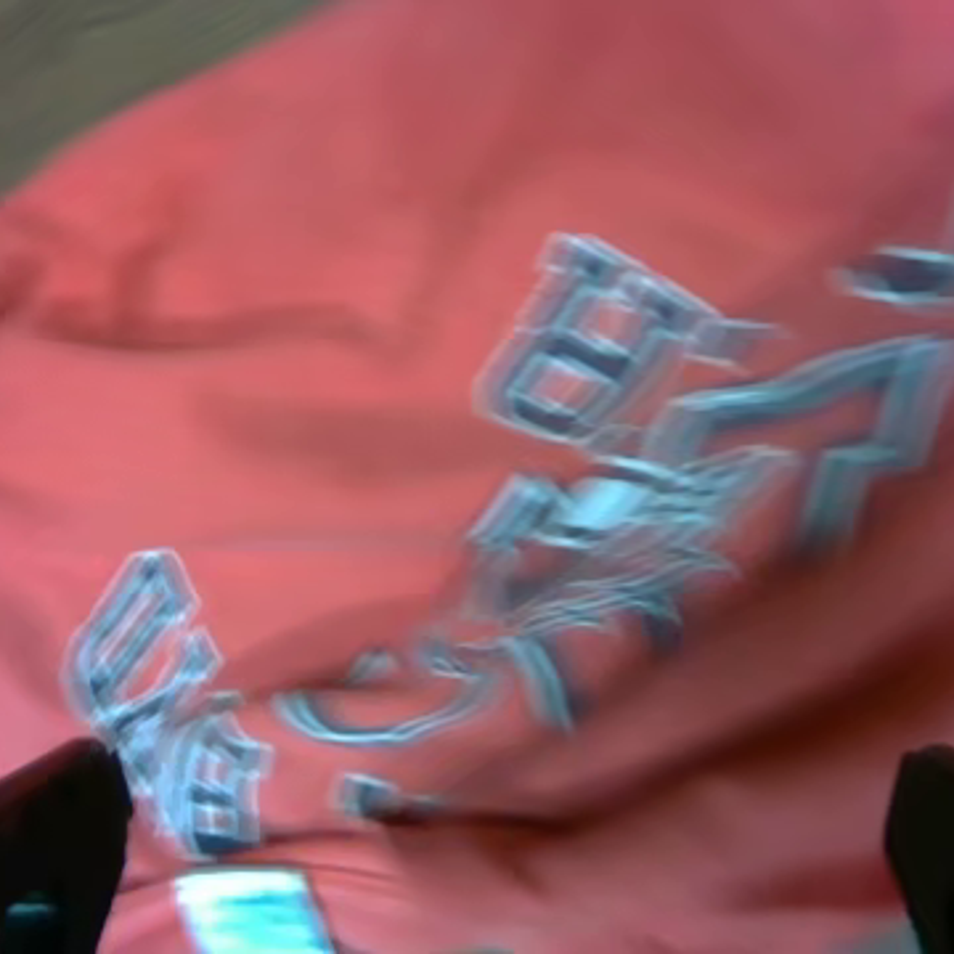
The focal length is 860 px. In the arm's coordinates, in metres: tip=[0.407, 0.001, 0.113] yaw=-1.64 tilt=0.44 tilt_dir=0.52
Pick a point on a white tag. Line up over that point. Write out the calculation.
White tag: pixel (253, 912)
Where the gripper would land: (632, 584)
Offset right in the picture ≈ -0.107 m
Offset up in the picture ≈ -0.104 m
Picture right, in the arm's axes = (cos(yaw), sin(yaw)) = (cos(-1.64), sin(-1.64)) = (-0.069, -0.998)
Picture up, in the arm's axes = (-sin(yaw), cos(yaw)) = (0.998, -0.069)
Move = offset right × picture right + offset up × picture up = -0.107 × (-0.069, -0.998) + (-0.104) × (0.998, -0.069) = (-0.096, 0.114) m
Goal = tip + move = (0.407, 0.001) + (-0.096, 0.114) = (0.311, 0.115) m
Length of the move = √((-0.096)² + 0.114²) = 0.149 m
Already lined up (within 0.02 m)? 0.149 ≥ 0.02, so no
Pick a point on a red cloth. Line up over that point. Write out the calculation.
Red cloth: pixel (170, 372)
Where the gripper would land: (632, 584)
Offset right in the picture ≈ -0.131 m
Offset up in the picture ≈ 0.052 m
Picture right, in the arm's axes = (cos(yaw), sin(yaw)) = (cos(-1.64), sin(-1.64)) = (-0.069, -0.998)
Picture up, in the arm's axes = (-sin(yaw), cos(yaw)) = (0.998, -0.069)
Move = offset right × picture right + offset up × picture up = -0.131 × (-0.069, -0.998) + 0.052 × (0.998, -0.069) = (0.061, 0.127) m
Goal = tip + move = (0.407, 0.001) + (0.061, 0.127) = (0.468, 0.128) m
Length of the move = √(0.061² + 0.127²) = 0.141 m
Already lined up (within 0.02 m)? 0.141 ≥ 0.02, so no
